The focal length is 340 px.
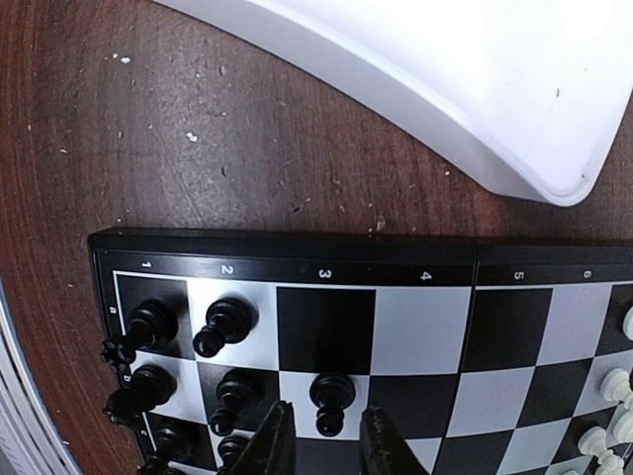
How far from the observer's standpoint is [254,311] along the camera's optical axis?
107 mm

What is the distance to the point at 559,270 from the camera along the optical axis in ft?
0.32

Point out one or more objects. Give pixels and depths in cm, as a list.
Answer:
- board (420, 327): 10.4 cm

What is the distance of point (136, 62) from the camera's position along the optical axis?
0.366ft

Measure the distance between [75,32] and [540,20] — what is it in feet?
0.67

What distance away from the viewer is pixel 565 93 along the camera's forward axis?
0.09m

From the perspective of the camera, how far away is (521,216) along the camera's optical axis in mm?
110

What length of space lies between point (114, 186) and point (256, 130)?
6.6 cm

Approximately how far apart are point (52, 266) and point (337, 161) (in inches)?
5.82

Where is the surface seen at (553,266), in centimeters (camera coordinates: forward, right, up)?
(9.7, 8.0, -1.1)

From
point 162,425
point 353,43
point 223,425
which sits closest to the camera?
point 353,43

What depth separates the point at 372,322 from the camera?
10.5cm

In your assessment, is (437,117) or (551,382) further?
(551,382)

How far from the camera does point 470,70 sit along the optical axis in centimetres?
10.0

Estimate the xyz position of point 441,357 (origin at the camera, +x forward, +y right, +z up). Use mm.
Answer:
(105, 41, -42)

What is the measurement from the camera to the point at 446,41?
99 millimetres

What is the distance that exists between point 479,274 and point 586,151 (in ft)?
0.17
